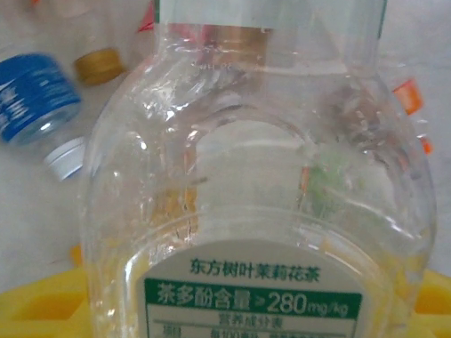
Give me the width of the white cap @ (x=64, y=160), please. Roughly is fine. Reply in plain English. Answer: A grasp on the white cap @ (x=64, y=160) requires a jaw opening of about 3 cm.
